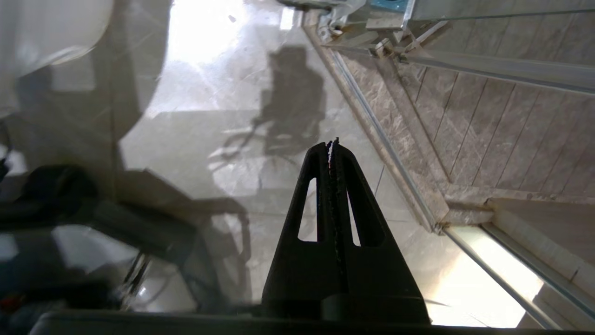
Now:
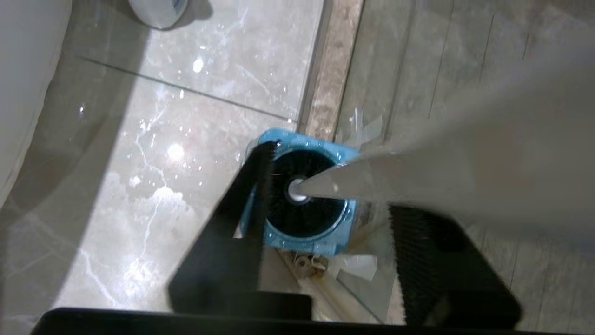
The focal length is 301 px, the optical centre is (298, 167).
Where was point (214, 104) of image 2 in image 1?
out of view
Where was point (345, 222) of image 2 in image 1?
out of view
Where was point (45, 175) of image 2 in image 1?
out of view
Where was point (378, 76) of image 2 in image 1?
out of view
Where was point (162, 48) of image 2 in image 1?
out of view
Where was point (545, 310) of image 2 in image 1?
[517, 87]
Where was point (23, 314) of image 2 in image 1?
[145, 77]
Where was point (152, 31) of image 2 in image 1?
out of view
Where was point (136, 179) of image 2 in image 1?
out of view
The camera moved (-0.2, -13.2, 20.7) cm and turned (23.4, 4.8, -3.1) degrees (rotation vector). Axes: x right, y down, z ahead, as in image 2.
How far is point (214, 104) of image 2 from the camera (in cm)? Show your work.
Match in image 1: out of view, so can't triangulate
Estimated depth: about 41.5 cm
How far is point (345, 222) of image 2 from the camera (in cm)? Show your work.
Match in image 1: out of view, so can't triangulate
Estimated depth: about 27.7 cm
